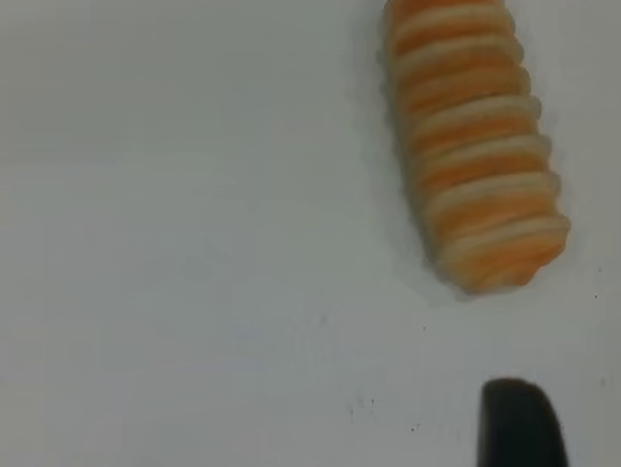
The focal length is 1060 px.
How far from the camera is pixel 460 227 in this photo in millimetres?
448

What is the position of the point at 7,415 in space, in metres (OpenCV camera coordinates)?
(-0.126, 0.076, 0.451)

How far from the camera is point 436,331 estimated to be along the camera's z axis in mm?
468

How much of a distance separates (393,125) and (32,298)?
0.18 metres

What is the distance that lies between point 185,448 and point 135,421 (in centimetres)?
2.4

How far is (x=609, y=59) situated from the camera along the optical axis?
0.51 m

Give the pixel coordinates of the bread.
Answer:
(473,130)

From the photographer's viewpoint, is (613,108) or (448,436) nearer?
(448,436)

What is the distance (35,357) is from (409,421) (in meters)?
0.16

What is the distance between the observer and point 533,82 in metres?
0.51

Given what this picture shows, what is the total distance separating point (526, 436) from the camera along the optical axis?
0.11 metres

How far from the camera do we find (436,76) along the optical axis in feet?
1.53

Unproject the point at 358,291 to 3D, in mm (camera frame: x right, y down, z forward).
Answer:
(22, 26, 472)

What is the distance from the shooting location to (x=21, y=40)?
0.50 meters

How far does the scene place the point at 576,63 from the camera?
1.671 feet

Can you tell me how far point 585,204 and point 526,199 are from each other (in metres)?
0.06

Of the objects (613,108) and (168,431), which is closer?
(168,431)

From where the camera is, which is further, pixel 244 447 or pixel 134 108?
pixel 134 108
